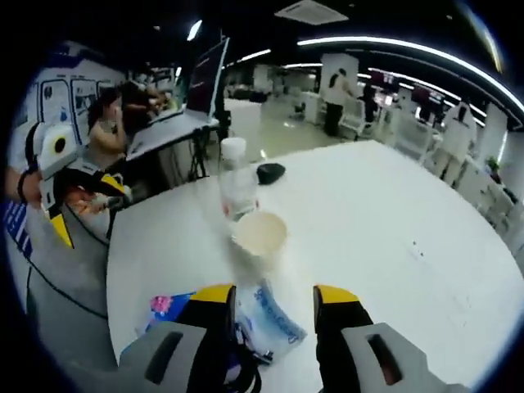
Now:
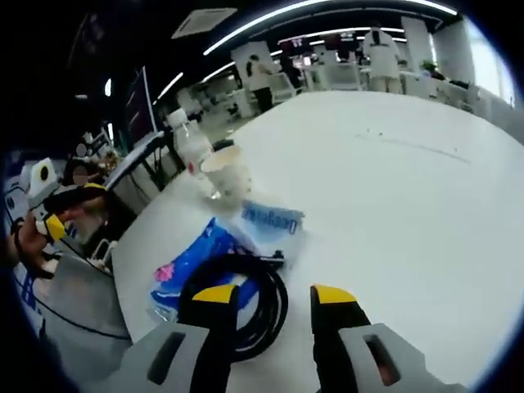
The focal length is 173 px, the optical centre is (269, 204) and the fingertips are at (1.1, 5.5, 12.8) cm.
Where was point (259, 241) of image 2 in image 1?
[260, 330]
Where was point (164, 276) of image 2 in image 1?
[160, 307]
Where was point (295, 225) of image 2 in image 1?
[295, 338]
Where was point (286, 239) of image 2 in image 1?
[282, 342]
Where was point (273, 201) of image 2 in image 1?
[287, 300]
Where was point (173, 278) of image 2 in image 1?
[168, 313]
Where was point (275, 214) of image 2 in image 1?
[284, 321]
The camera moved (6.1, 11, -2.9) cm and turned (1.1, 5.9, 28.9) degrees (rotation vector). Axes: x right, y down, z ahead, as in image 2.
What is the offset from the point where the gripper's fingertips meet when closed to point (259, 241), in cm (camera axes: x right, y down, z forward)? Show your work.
Match in image 1: (260, 330)
Lens distortion: too large to triangulate
Estimated depth ≈ 20.4 cm
Right of the camera = (x - centre x) × depth / focal length = (259 - 269) × 20.4 / 173 = -1.2 cm
Down from the camera = (y - centre y) × depth / focal length = (241 - 204) × 20.4 / 173 = 4.4 cm
From the fingertips = (right, down, depth) - fingertips = (-1.2, 4.4, 20.4) - (1.1, 5.5, 12.8) = (-2.3, -1.1, 7.6) cm
Would closing now pinch that exact spot? no
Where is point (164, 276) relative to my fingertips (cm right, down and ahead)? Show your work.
Match in image 1: (160, 307)
Lens distortion: too large to triangulate
Estimated depth ≈ 18.7 cm
Right of the camera ≈ -14.0 cm
Down from the camera ≈ 9.6 cm
From the fingertips = (right, down, depth) - fingertips = (-14.0, 9.6, 18.7) - (1.1, 5.5, 12.8) = (-15.1, 4.1, 5.9) cm
Would closing now pinch that exact spot? no
